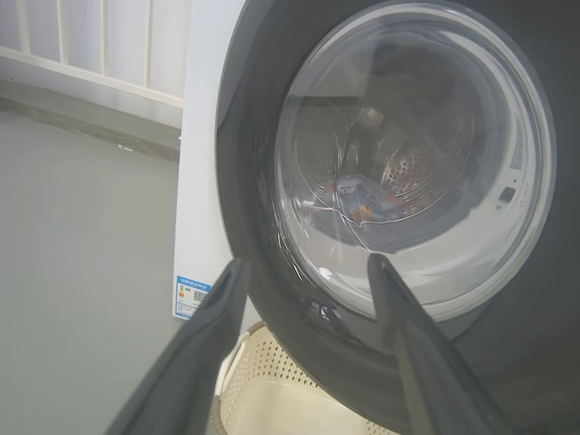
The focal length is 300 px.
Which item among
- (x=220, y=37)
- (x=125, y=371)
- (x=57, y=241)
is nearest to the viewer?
(x=220, y=37)

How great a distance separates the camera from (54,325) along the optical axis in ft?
1.889

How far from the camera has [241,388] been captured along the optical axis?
51.4 cm

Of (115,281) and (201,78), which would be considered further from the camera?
(115,281)

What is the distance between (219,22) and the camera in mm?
355

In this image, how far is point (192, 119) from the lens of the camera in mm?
421

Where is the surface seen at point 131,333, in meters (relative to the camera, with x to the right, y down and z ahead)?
(-0.307, 0.226, 0.594)

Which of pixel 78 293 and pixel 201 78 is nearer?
pixel 201 78

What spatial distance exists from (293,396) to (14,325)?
530 millimetres

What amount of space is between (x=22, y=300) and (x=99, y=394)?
282 mm

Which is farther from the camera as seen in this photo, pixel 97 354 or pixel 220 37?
pixel 97 354

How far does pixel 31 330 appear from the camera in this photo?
56.0 cm

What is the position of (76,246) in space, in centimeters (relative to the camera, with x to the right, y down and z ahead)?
(-53.3, 7.2, 76.9)

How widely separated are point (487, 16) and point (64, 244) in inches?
37.45

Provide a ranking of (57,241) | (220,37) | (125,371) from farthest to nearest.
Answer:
1. (57,241)
2. (125,371)
3. (220,37)

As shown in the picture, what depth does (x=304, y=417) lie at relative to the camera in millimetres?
520

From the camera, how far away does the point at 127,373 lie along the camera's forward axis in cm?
52.7

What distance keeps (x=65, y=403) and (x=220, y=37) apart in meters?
0.585

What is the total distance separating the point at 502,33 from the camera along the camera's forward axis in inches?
11.00

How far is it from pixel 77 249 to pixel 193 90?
0.588 meters

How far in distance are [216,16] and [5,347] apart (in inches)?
25.15

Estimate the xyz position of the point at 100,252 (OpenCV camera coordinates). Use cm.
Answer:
(-47.0, 8.8, 76.4)

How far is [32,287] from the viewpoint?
2.097ft
